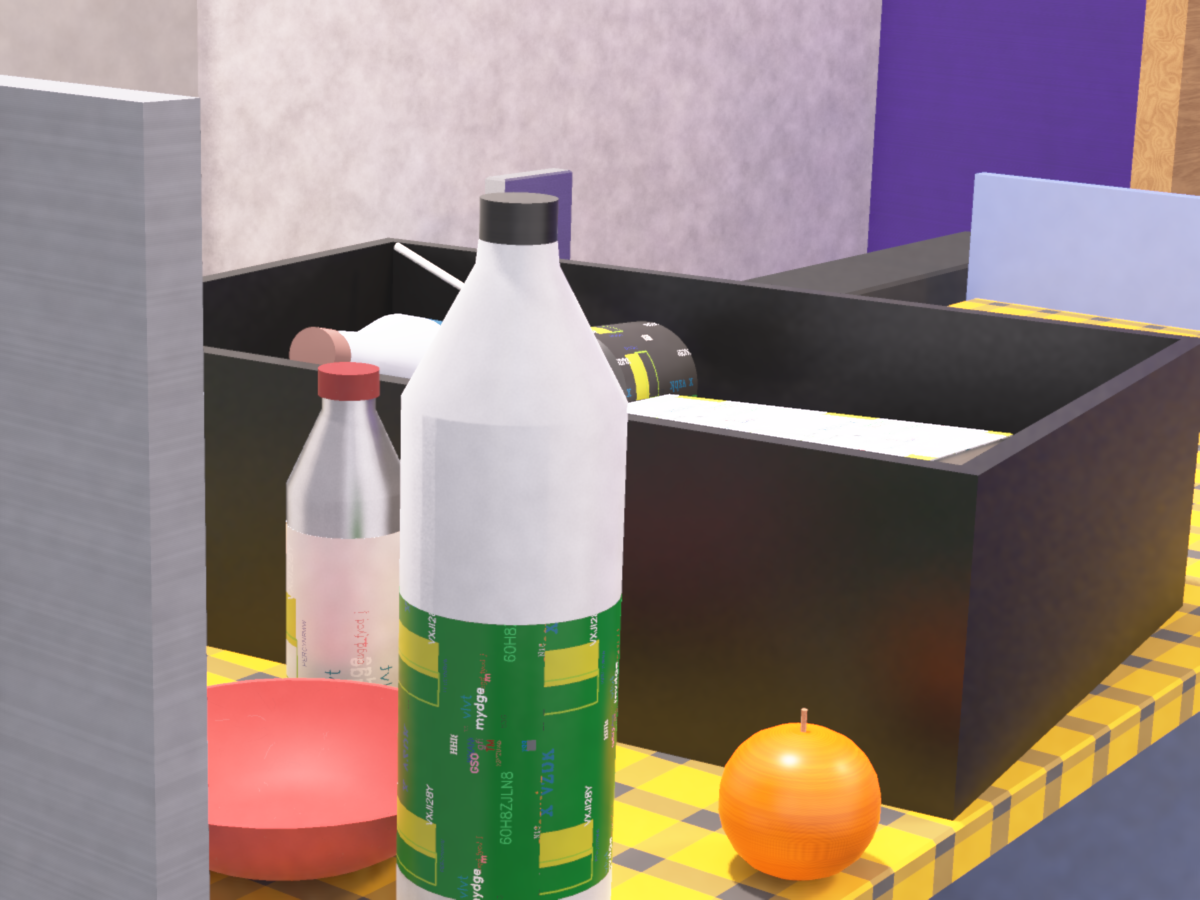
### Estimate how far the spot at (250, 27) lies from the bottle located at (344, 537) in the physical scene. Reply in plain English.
About 3.08 meters.

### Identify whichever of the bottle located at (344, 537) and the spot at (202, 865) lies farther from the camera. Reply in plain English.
The farther one is the bottle located at (344, 537).

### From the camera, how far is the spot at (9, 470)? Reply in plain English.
It's about 0.64 meters away.

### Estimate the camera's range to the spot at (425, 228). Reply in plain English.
4.42 meters, roughly.

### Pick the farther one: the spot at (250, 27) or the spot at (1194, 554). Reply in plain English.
Looks like the spot at (250, 27).

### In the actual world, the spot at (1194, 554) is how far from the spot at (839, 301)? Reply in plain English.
roughly 0.30 meters

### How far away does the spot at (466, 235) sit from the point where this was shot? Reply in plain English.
I'd say 4.50 meters.

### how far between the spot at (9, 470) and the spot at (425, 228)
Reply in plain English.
Around 3.81 meters, point to point.

